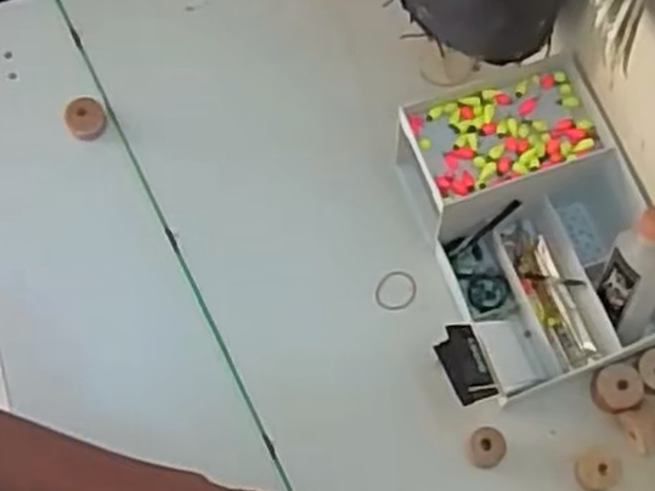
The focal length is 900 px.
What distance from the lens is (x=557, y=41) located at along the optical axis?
0.686m

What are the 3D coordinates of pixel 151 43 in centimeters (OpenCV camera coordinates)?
(-15.9, -18.3, 81.7)

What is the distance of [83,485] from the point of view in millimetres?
494

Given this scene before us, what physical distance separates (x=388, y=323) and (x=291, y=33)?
0.932 ft

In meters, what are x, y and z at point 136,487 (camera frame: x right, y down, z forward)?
(-0.106, 0.135, 0.512)

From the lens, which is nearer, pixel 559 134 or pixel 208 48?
pixel 559 134

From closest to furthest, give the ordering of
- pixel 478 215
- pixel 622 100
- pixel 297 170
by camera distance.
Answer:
pixel 622 100 < pixel 478 215 < pixel 297 170

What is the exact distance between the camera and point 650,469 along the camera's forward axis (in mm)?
682

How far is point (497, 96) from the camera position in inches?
27.49

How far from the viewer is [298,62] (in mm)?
810

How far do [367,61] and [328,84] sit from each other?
0.041 m

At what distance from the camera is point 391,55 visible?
2.635 ft

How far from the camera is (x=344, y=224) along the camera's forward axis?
2.496 ft

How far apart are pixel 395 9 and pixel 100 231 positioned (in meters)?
0.326

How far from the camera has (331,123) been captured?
793mm

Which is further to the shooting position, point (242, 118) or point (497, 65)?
point (242, 118)

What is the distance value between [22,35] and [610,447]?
2.020 feet

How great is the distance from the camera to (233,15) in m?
0.830

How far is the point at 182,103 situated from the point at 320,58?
12.9cm

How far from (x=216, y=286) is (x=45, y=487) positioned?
0.291 m

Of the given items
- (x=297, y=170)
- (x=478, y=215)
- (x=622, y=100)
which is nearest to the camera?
(x=622, y=100)

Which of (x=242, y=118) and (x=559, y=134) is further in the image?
(x=242, y=118)

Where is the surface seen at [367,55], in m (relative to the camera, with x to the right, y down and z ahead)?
(0.036, -0.171, 0.806)
